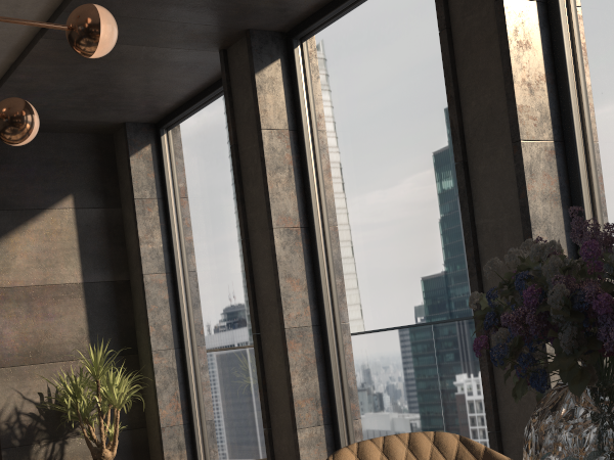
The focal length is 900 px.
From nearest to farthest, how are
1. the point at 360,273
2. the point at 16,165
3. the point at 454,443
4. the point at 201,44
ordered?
the point at 454,443, the point at 360,273, the point at 201,44, the point at 16,165

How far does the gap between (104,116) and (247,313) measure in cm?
192

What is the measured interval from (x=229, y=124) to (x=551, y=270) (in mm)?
4845

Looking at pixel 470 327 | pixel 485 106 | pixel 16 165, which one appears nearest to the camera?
pixel 485 106

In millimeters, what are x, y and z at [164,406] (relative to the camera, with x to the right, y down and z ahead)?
(-1101, 1360, 6846)

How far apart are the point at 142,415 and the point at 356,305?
8.69 ft

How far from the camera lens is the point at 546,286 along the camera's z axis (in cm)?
110

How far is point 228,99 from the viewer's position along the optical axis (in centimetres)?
580

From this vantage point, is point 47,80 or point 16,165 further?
point 16,165

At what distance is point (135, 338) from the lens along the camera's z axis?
7.18 m

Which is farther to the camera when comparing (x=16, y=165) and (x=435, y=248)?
(x=16, y=165)

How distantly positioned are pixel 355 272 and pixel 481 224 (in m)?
1.30

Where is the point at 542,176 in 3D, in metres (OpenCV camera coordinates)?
(0.97, -0.21, 3.90)

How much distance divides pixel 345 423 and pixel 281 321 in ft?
2.37

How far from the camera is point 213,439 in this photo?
6.72 metres

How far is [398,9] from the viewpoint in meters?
4.93

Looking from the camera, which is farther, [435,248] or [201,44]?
[201,44]

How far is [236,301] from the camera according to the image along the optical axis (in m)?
6.37

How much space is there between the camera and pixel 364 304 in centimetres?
519

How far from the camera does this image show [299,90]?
5.63 meters

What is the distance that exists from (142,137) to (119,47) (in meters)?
1.68

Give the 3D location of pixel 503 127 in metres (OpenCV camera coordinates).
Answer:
(0.82, -0.42, 3.98)

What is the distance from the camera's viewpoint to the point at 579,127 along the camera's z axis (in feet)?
13.1
